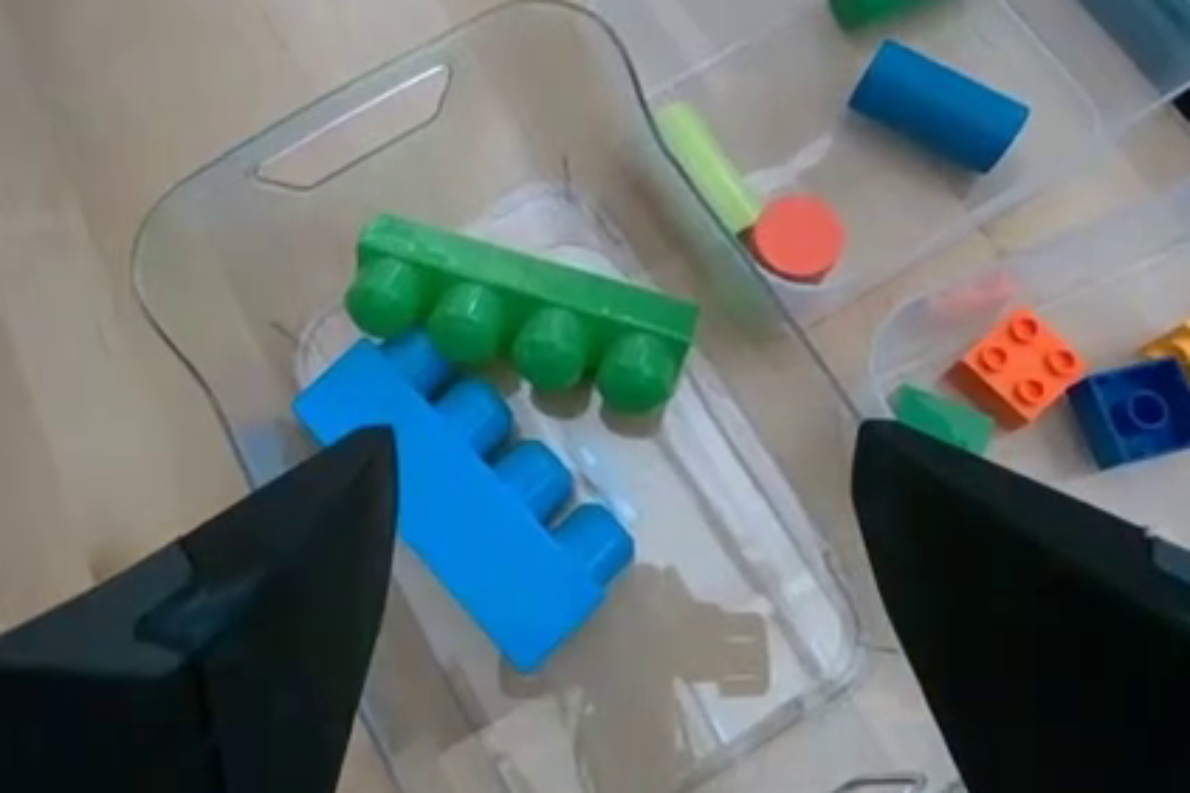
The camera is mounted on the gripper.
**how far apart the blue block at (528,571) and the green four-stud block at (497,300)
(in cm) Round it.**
10 cm

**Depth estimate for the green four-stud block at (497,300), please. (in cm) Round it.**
33 cm

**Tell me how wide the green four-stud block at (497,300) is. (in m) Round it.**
0.04 m

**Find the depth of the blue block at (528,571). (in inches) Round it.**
12 in

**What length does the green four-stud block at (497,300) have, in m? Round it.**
0.12 m

